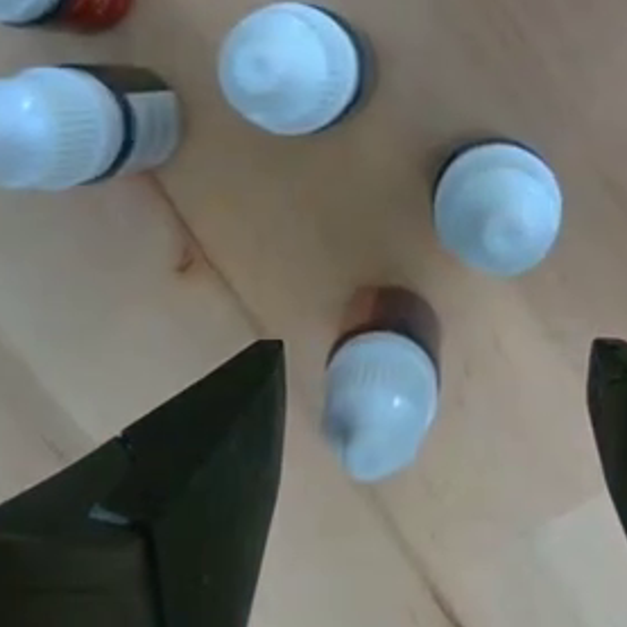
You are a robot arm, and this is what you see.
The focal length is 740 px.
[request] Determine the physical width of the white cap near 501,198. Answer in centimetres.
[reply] Approx. 1.6 cm.
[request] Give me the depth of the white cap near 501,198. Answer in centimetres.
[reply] Approx. 9.3 cm.
